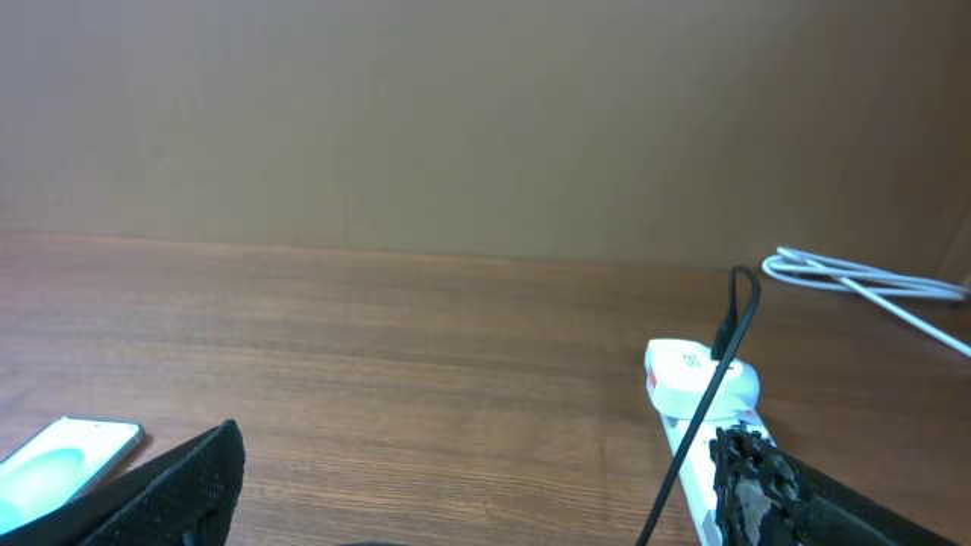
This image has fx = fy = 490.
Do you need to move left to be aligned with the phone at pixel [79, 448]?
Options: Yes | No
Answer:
Yes
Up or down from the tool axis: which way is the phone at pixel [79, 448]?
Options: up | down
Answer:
down
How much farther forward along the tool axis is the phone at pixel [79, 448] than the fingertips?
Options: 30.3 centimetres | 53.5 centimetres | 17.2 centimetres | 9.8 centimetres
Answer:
17.2 centimetres
